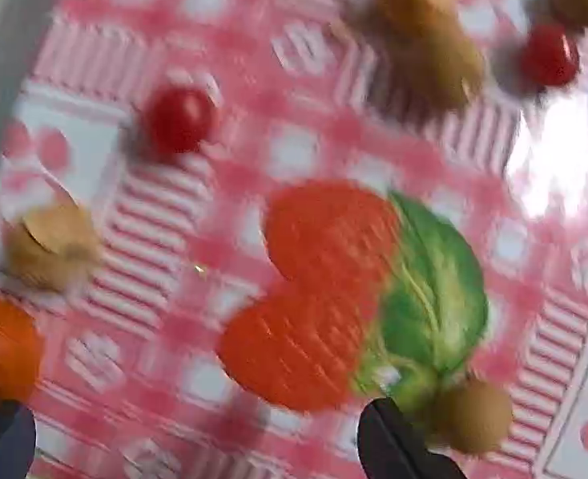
Depth of the spot at column 44, row 85 from the viewer?
(a) 15.5 cm
(b) 8.2 cm
=> a
Compute the norm of the vector from the spot at column 227, row 375 to the spot at column 438, row 363.
(a) 4.4 cm
(b) 12.0 cm
(c) 7.3 cm
=> c
What is the distance between the camera and the spot at column 227, row 375?
(a) 7.4 cm
(b) 16.0 cm
=> b
What's the straight distance from the spot at column 560, row 92 over to the spot at column 436, row 218?
(a) 5.0 cm
(b) 11.1 cm
(c) 3.3 cm
(d) 7.4 cm
=> d
Checking: how far is the spot at column 126, row 456 from my camera right now?
(a) 61.9 cm
(b) 15.8 cm
(c) 31.3 cm
=> b
How far into the scene is the spot at column 438, row 363, counting from the camera?
(a) 16.3 cm
(b) 24.5 cm
=> a
How far is the spot at column 44, row 85 from the spot at column 173, row 290?
(a) 8.8 cm
(b) 4.1 cm
=> a
Could you estimate how far the spot at column 436, row 218 is from the camera?
(a) 16.2 cm
(b) 25.7 cm
=> a
